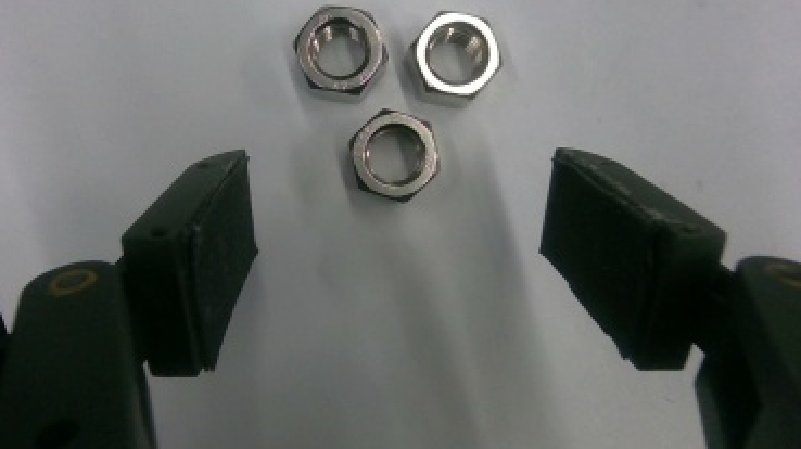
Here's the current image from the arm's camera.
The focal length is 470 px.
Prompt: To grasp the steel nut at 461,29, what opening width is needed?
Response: 0.9 inches, roughly.

